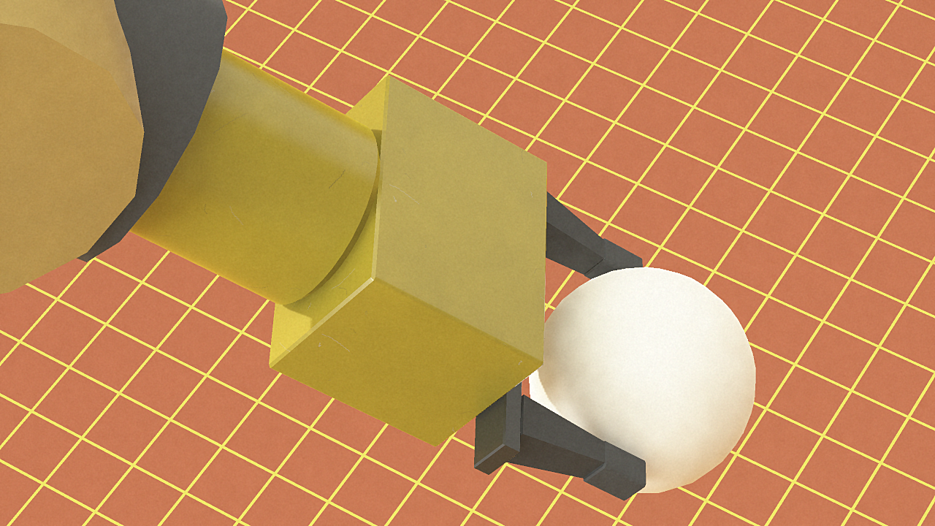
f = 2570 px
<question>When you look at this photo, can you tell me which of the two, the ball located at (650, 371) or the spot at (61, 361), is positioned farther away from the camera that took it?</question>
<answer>spot at (61, 361)</answer>
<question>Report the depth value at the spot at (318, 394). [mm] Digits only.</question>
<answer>1011</answer>
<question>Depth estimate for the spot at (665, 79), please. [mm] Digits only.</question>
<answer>1110</answer>
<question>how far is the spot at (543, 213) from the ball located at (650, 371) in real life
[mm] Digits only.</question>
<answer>54</answer>
